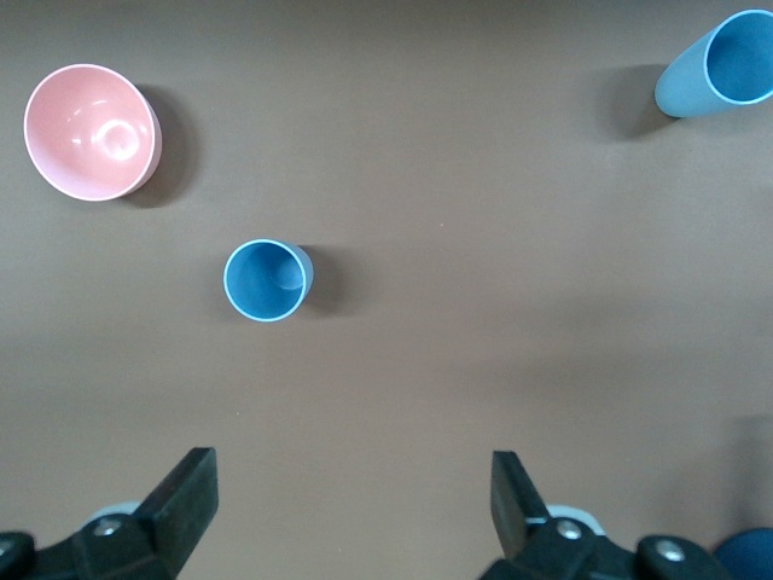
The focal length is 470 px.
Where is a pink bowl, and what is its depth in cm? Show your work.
Position in the image: (92, 132)
Endpoints: (38, 168), (143, 98)
Span in the image = sqrt((143 - 38)^2 + (168 - 98)^2) = 126 px
True span ≈ 13.0 cm
Distance from the camera = focal length * true span / span in the image = 470 * 13.0 / 126 = 48.5 cm
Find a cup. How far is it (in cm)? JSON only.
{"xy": [269, 272], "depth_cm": 53.6}
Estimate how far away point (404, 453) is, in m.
0.581
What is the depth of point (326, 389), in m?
0.570
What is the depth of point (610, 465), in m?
0.579
